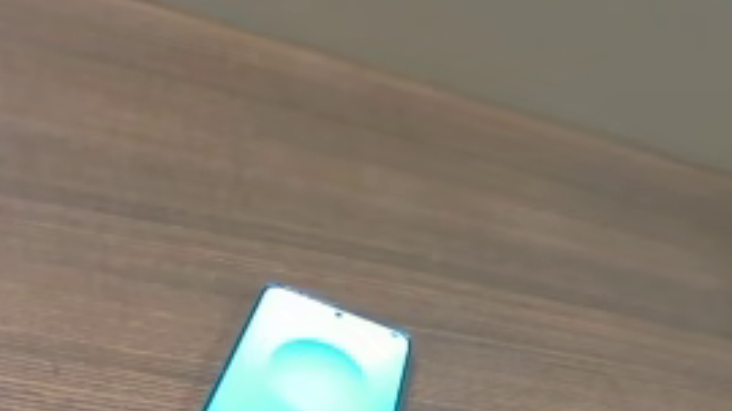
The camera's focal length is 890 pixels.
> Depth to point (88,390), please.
Around 32.0 centimetres.
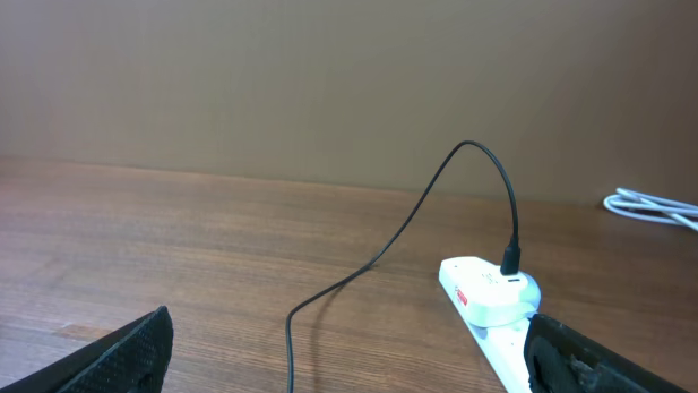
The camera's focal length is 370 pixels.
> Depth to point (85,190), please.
Around 60.2 centimetres.
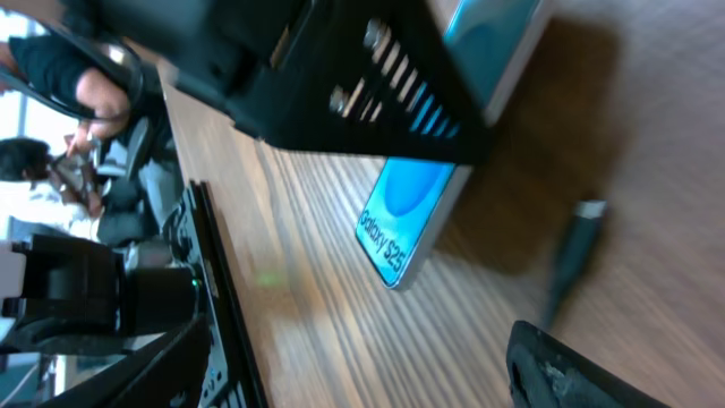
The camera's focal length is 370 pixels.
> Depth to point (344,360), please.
Around 23.9 centimetres.
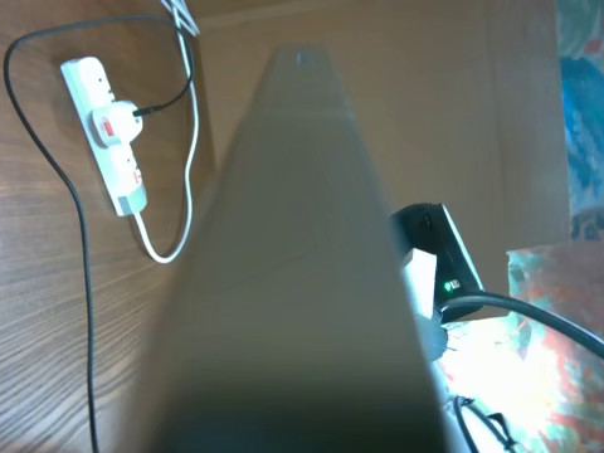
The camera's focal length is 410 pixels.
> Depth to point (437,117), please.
Around 90.2 centimetres.
